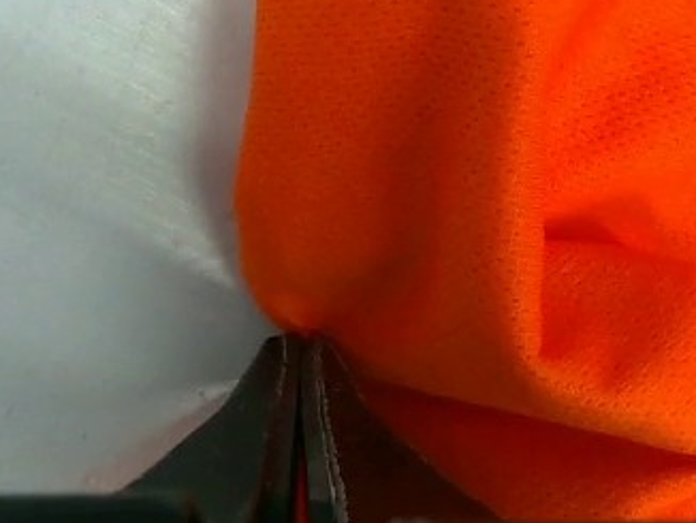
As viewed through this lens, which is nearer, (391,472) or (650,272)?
(391,472)

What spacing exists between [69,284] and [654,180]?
99 mm

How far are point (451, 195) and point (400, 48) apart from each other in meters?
0.02

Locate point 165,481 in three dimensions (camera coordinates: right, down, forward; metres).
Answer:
(-0.018, 0.022, 0.083)

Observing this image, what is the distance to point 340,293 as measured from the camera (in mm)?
139

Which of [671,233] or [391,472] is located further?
[671,233]

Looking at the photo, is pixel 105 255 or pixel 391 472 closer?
pixel 391 472

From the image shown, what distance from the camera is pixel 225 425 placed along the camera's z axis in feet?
0.33

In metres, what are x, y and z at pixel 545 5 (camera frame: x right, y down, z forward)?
(0.027, -0.035, 0.117)

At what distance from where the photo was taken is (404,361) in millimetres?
140

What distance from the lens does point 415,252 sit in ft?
0.43

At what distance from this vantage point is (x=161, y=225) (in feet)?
0.44

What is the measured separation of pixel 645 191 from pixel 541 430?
0.146ft

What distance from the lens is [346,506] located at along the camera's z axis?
0.08 m

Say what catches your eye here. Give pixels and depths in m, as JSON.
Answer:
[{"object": "orange t-shirt", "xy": [568, 52], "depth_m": 0.132}]

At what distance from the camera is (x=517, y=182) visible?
0.405ft

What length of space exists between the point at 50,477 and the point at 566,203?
3.97 inches

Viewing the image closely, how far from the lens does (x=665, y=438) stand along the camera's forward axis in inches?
5.50
